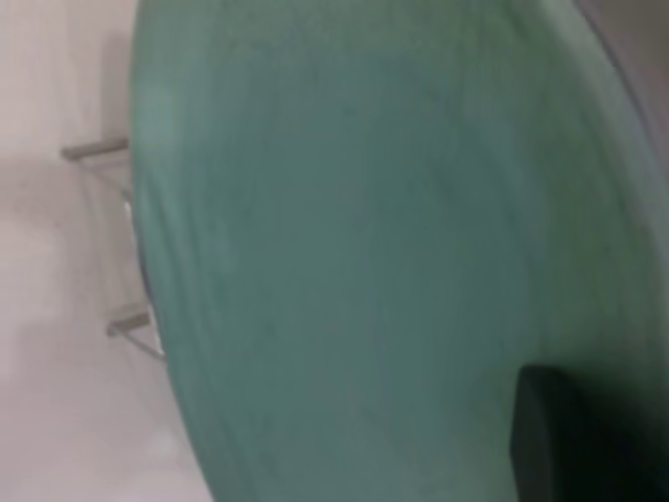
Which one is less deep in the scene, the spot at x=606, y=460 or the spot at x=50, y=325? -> The spot at x=606, y=460.
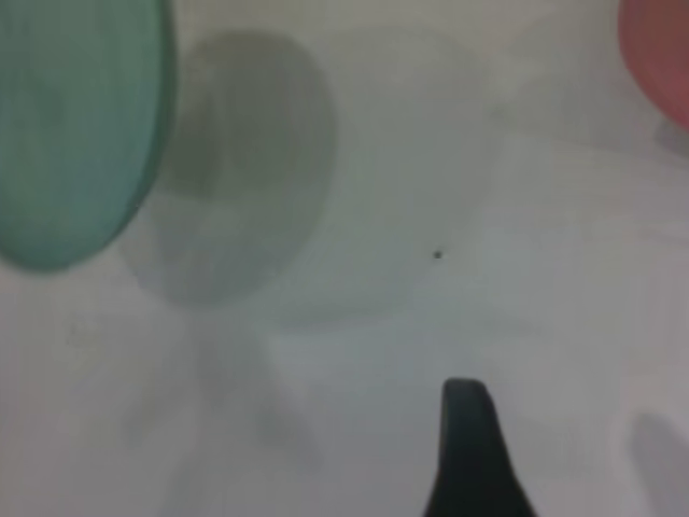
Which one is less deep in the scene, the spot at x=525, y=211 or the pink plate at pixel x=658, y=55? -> The pink plate at pixel x=658, y=55.
